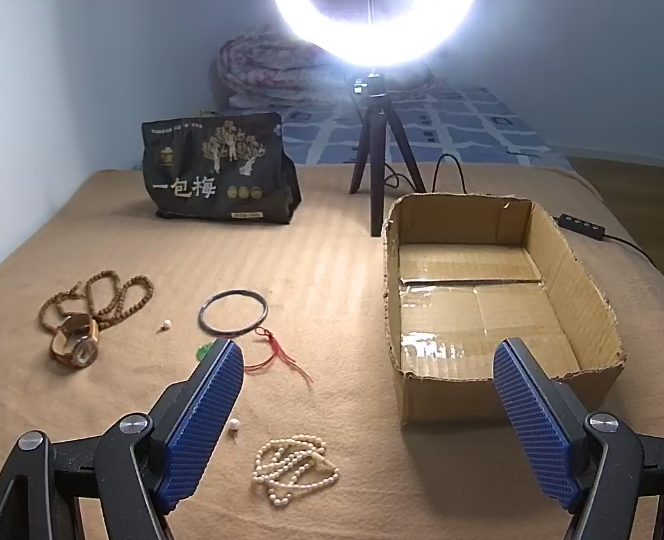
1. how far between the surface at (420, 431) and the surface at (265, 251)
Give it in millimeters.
roughly 290mm
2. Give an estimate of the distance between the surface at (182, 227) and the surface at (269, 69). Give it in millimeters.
Somewhere around 833mm.
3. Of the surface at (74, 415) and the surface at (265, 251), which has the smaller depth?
The surface at (74, 415), I think.
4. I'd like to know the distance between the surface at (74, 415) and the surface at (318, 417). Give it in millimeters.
Straight line: 221mm.
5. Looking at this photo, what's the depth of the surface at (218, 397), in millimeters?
Depth: 97mm.
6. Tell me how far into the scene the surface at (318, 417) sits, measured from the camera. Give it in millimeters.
Roughly 282mm.
